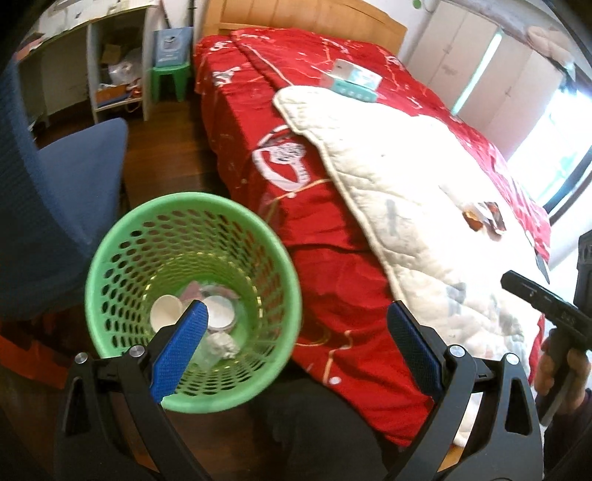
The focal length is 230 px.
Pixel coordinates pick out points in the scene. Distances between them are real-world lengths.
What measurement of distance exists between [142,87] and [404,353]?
153.4 cm

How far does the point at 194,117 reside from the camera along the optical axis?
1143 millimetres

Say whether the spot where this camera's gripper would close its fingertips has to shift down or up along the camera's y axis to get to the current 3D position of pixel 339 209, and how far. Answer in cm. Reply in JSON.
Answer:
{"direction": "up", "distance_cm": 7.7}

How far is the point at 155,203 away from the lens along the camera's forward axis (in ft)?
0.84

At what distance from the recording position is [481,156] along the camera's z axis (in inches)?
35.22

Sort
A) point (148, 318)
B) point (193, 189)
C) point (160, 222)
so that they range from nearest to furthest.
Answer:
point (160, 222) < point (148, 318) < point (193, 189)

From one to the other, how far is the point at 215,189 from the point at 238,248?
25.20 inches

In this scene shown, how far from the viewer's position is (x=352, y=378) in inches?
8.27

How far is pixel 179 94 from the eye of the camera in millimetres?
1178

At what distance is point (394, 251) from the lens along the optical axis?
252 millimetres

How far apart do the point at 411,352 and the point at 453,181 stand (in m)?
0.39

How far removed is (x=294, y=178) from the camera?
1.186 feet

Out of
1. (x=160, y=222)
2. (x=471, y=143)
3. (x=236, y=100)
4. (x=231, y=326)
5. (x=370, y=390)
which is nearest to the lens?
(x=370, y=390)

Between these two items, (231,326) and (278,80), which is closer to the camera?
(231,326)

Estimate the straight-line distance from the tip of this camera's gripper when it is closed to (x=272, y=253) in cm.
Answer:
15.3

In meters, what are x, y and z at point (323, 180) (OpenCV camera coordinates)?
(0.039, -0.090, 0.339)

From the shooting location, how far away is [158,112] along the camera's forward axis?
1.10 metres

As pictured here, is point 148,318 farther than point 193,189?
No

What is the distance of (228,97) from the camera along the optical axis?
0.53 metres

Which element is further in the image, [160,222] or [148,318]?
[148,318]

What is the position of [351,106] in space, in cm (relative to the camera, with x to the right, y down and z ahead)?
(12.0, -29.6, 43.8)

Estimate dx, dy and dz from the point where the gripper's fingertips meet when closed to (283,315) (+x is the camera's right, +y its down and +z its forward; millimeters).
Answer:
(-16, 53, 124)

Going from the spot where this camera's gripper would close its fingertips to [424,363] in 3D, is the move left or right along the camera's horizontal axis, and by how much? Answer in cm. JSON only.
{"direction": "right", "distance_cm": 4.8}

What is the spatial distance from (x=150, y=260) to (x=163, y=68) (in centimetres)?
146.5

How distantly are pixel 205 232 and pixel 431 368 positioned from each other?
34.0cm

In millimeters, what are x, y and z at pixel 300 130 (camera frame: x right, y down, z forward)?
(5, -200, 390)

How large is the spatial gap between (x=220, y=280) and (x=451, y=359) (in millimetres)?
459
